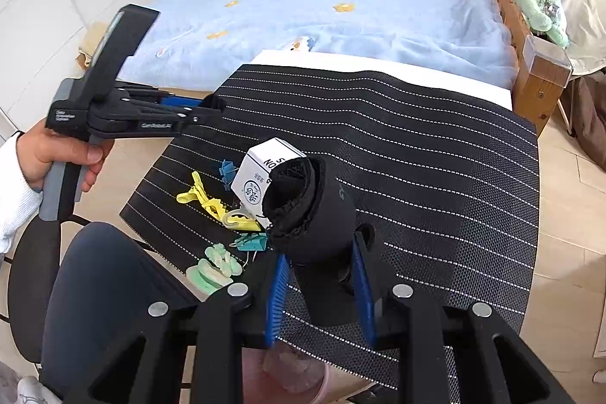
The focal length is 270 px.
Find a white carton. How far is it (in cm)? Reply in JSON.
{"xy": [259, 172], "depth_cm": 19.9}
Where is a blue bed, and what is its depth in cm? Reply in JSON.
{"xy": [339, 16], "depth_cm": 60.2}
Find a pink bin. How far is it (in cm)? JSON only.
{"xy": [287, 383], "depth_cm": 47.6}
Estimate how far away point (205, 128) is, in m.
0.319
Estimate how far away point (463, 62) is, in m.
0.336
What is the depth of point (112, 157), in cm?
115.4
